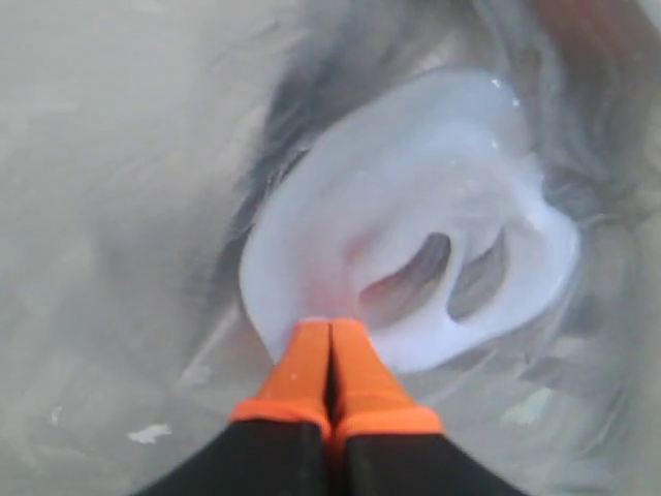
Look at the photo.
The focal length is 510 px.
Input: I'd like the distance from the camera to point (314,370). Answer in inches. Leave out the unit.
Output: 3.6
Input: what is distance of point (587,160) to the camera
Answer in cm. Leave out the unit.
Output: 10.9
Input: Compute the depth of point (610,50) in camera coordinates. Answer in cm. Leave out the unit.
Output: 9.7
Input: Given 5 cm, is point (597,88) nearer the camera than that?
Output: Nope
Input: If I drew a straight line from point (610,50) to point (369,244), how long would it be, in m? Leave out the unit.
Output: 0.061
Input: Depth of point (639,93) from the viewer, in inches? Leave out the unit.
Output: 3.9
